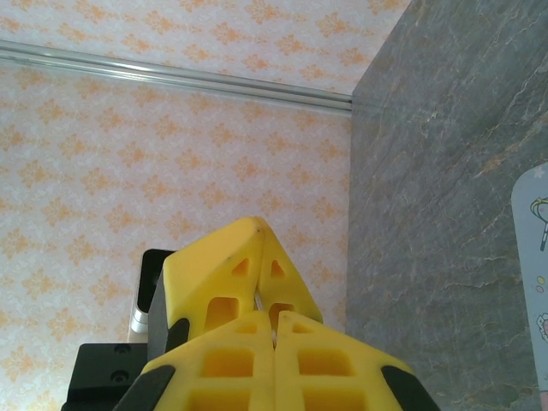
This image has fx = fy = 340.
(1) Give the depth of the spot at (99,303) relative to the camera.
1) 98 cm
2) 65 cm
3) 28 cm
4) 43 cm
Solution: 2
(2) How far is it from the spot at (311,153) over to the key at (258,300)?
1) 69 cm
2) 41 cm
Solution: 1
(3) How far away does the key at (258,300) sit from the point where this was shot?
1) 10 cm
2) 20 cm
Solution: 1
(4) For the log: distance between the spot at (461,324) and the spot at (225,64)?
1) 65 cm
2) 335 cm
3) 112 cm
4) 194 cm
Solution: 1
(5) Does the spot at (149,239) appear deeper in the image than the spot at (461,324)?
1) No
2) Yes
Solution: 2
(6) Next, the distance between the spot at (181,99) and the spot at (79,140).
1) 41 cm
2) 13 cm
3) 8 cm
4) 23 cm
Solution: 4
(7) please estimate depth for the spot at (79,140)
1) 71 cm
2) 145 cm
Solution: 1
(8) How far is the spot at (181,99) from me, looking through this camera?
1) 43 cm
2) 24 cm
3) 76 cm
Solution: 3
